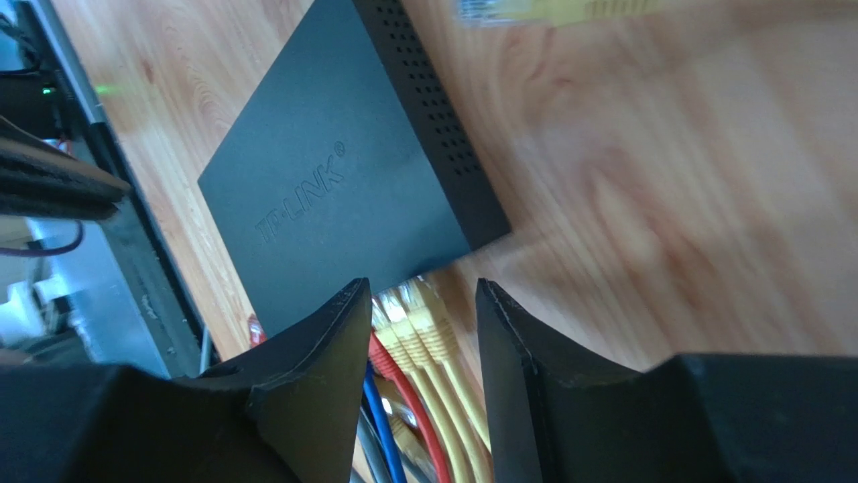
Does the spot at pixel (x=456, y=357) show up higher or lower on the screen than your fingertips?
lower
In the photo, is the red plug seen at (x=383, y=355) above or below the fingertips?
below
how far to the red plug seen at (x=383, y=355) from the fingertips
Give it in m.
0.054
